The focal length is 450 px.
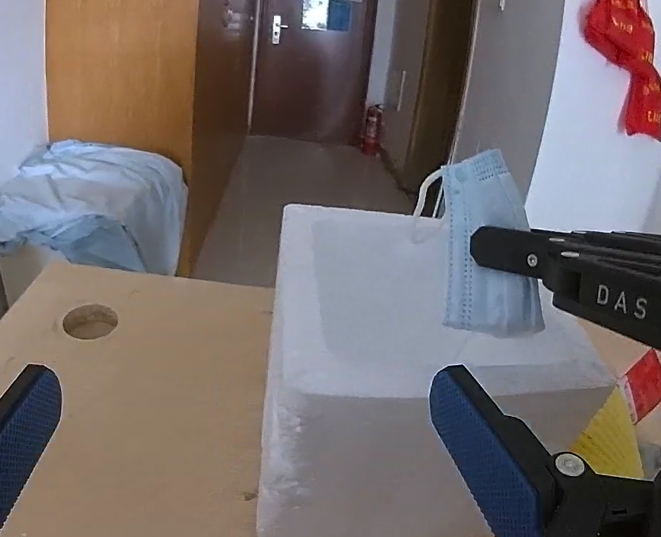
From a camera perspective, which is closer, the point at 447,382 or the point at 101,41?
the point at 447,382

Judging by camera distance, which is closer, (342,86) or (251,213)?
(251,213)

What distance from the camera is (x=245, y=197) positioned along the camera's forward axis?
2.606 m

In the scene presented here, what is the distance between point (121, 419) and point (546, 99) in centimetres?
161.6

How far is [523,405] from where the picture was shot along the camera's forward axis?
0.178 metres

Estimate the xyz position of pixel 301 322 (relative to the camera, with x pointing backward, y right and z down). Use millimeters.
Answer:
(-198, -13, 24)

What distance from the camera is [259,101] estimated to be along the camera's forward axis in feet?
12.119

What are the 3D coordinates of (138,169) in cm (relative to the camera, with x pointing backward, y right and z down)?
(-131.8, -61.6, -31.8)

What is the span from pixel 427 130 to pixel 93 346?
280.9cm

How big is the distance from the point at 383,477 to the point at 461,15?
2879 millimetres

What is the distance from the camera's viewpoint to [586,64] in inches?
51.12

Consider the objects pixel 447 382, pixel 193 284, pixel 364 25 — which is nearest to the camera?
pixel 447 382

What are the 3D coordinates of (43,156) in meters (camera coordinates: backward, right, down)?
(-1.288, -0.991, -0.387)

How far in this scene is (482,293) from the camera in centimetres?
19.6

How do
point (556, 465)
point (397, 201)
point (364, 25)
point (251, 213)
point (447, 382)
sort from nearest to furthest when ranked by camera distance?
point (556, 465), point (447, 382), point (251, 213), point (397, 201), point (364, 25)

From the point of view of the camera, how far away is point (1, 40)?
935mm

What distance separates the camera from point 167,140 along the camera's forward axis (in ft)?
4.751

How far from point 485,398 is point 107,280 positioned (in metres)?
0.458

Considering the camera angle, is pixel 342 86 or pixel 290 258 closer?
pixel 290 258

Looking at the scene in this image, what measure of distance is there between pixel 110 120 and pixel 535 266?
1.580 m

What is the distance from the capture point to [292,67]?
3577 millimetres

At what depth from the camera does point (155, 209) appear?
131.8 cm

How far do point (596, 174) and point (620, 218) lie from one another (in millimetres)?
272
